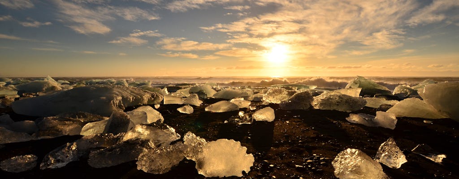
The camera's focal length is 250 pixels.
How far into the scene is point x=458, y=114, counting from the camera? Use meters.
2.2 meters
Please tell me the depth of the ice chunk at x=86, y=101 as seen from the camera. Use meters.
2.7 meters
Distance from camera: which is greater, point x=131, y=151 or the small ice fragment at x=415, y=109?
the small ice fragment at x=415, y=109
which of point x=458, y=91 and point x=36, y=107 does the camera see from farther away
point x=36, y=107
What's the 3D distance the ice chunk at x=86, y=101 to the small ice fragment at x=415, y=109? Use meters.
3.4 meters
